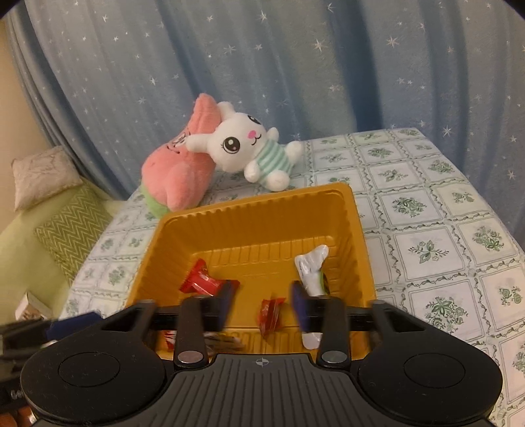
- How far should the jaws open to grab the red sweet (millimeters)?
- 24 mm
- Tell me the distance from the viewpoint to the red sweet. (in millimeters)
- 251 mm
